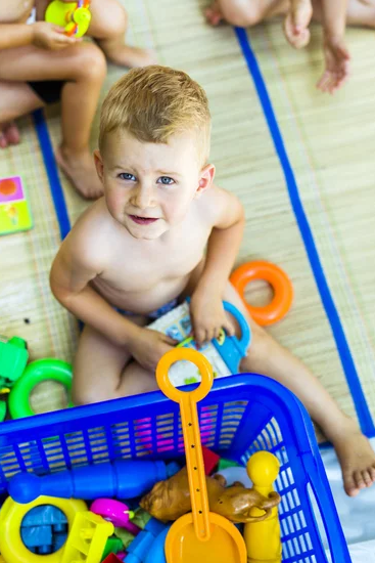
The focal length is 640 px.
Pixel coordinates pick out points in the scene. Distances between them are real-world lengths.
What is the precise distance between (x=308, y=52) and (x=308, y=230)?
1.34 feet

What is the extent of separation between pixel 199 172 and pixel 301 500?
41 cm

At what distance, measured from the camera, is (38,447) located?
2.72 ft

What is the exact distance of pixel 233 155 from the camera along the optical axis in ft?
4.05

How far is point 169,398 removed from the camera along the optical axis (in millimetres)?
781

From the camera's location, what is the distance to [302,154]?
49.1 inches

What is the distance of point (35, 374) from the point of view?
3.40 ft

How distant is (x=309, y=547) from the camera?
2.50ft

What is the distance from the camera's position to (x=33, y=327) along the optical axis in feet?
3.58

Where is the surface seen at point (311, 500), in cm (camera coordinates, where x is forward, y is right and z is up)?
(82, 16, -28)

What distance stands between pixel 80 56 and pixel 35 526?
0.76 meters

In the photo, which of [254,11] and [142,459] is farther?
[254,11]

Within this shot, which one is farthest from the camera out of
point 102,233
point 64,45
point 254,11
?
point 254,11

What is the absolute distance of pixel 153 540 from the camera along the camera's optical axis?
84 centimetres

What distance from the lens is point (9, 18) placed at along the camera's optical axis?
3.57 feet

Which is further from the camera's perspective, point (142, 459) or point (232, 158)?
point (232, 158)

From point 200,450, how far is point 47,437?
207 millimetres

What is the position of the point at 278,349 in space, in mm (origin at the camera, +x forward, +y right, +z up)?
(1034, 146, -109)

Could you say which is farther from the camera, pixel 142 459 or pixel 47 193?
pixel 47 193

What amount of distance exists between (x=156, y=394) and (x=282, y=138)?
26.1 inches

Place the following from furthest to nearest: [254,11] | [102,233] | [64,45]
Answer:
[254,11]
[64,45]
[102,233]

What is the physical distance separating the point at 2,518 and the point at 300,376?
49cm

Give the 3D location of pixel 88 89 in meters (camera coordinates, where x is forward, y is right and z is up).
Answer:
(1.13, -0.18, 0.34)
